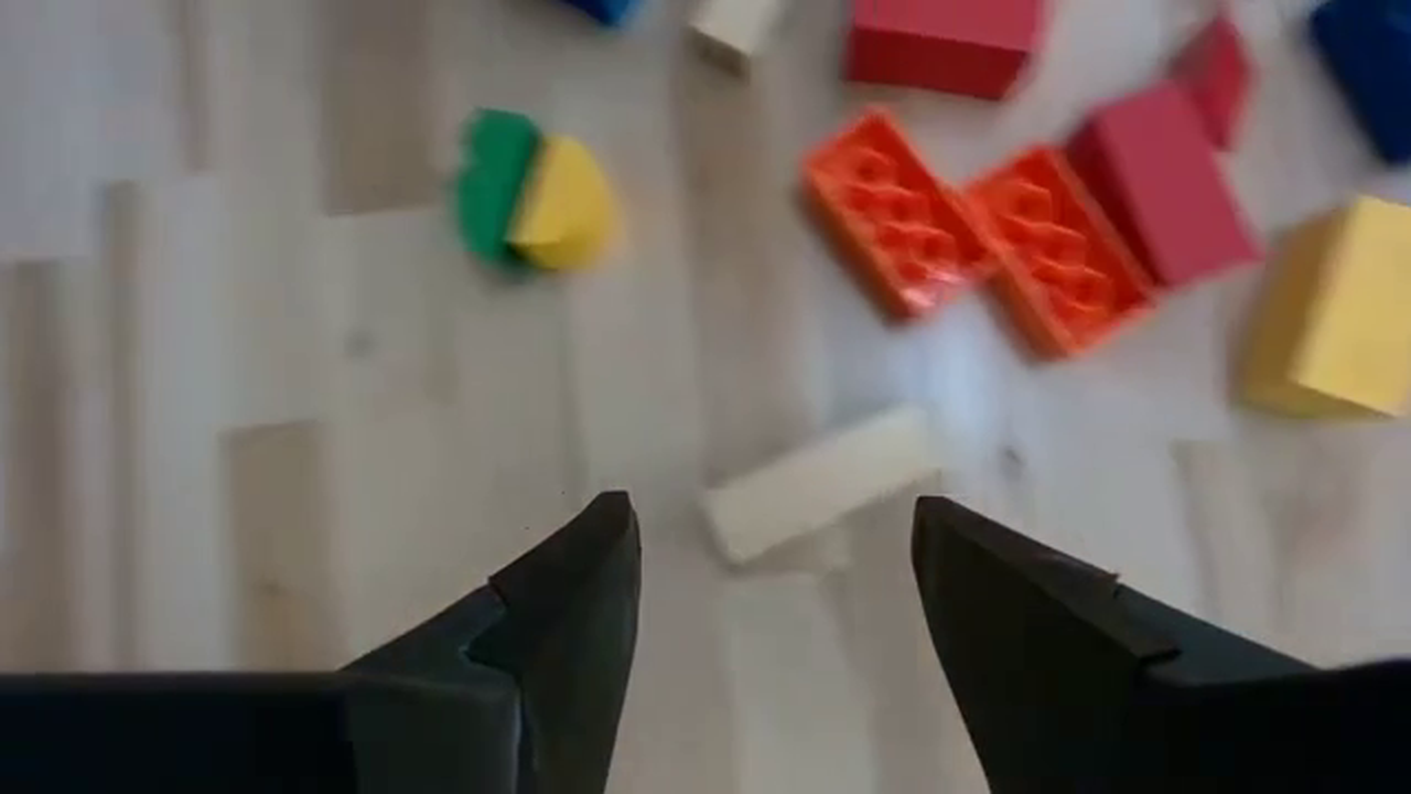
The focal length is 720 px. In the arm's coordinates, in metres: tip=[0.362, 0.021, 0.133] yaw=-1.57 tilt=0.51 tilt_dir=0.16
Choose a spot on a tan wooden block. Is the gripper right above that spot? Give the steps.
Tan wooden block: pixel (821, 486)
Where the gripper would land: (785, 518)
Error right in the image ≈ 0.011 m
Error up in the image ≈ 0.010 m
Image right, in the arm's axes = (cos(yaw), sin(yaw)) = (cos(-1.57), sin(-1.57)) = (0.001, -1.000)
Image up, in the arm's axes = (-sin(yaw), cos(yaw)) = (1.000, 0.001)
Move = error right · image right + error up · image up = 0.011 · (0.001, -1.000) + 0.010 · (1.000, 0.001) = (0.010, -0.011) m
New position = tip + move = (0.362, 0.021) + (0.010, -0.011) = (0.372, 0.010) m
Length of the move = √(0.010² + (-0.011)²) = 0.015 m
Lined up (within 0.02 m)? 0.015 < 0.02, so yes
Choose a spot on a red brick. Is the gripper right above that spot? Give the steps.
Red brick: pixel (1158, 153)
Where the gripper would land: (785, 518)
Error right in the image ≈ 0.114 m
Error up in the image ≈ 0.111 m
Image right, in the arm's axes = (cos(yaw), sin(yaw)) = (cos(-1.57), sin(-1.57)) = (0.001, -1.000)
Image up, in the arm's axes = (-sin(yaw), cos(yaw)) = (1.000, 0.001)
Move = error right · image right + error up · image up = 0.114 · (0.001, -1.000) + 0.111 · (1.000, 0.001) = (0.111, -0.114) m
New position = tip + move = (0.362, 0.021) + (0.111, -0.114) = (0.473, -0.093) m
Length of the move = √(0.111² + (-0.114)²) = 0.159 m
Lined up (within 0.02 m)? 0.159 ≥ 0.02, so no
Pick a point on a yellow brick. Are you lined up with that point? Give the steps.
Yellow brick: pixel (1330, 307)
Where the gripper would land: (785, 518)
Error right in the image ≈ 0.160 m
Error up in the image ≈ 0.062 m
Image right, in the arm's axes = (cos(yaw), sin(yaw)) = (cos(-1.57), sin(-1.57)) = (0.001, -1.000)
Image up, in the arm's axes = (-sin(yaw), cos(yaw)) = (1.000, 0.001)
Move = error right · image right + error up · image up = 0.160 · (0.001, -1.000) + 0.062 · (1.000, 0.001) = (0.062, -0.160) m
New position = tip + move = (0.362, 0.021) + (0.062, -0.160) = (0.424, -0.139) m
Length of the move = √(0.062² + (-0.160)²) = 0.172 m
Lined up (within 0.02 m)? 0.172 ≥ 0.02, so no
